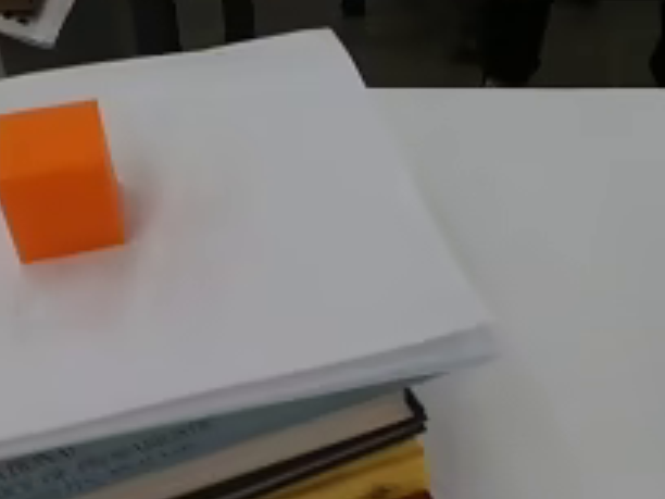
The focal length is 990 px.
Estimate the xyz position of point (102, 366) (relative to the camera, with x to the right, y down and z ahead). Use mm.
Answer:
(-77, 39, 327)

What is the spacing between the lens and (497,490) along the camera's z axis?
1.591ft

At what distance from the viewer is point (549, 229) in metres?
0.618

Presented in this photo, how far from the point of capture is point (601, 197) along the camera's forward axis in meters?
0.638

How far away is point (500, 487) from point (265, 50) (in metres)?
0.241

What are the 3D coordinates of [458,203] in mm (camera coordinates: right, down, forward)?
(80, -29, 637)

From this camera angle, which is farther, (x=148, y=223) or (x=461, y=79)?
(x=461, y=79)

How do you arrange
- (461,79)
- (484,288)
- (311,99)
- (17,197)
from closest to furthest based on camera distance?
(17,197), (311,99), (484,288), (461,79)

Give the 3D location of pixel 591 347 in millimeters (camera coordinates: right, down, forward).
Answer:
(140, 53, 550)

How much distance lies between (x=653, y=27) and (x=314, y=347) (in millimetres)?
2050

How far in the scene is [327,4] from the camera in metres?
2.266

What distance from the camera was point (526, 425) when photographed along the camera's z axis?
0.513m

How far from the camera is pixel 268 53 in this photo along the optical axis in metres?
0.482

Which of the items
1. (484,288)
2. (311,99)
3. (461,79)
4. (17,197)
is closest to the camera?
(17,197)

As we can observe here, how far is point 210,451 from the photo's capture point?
0.350 meters

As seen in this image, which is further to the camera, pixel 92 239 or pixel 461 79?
pixel 461 79

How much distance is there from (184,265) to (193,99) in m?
0.114

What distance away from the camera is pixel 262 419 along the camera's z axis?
348 mm

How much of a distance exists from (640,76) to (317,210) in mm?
1821

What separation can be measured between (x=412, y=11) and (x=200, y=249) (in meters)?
1.952

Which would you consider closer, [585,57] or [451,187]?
[451,187]

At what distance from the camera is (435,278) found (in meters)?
0.358

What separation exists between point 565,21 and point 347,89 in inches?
74.41
